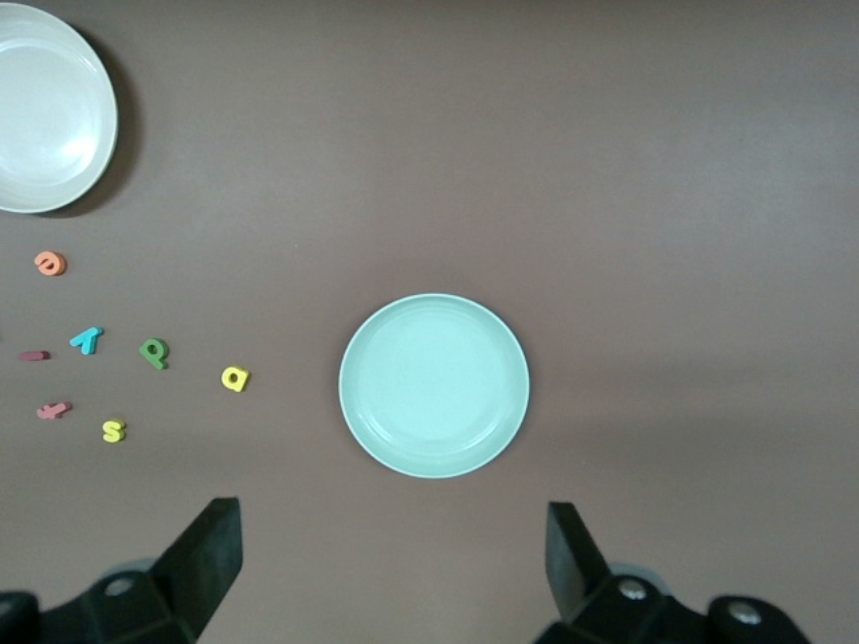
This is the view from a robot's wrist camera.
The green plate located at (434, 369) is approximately 7.8 inches in width.
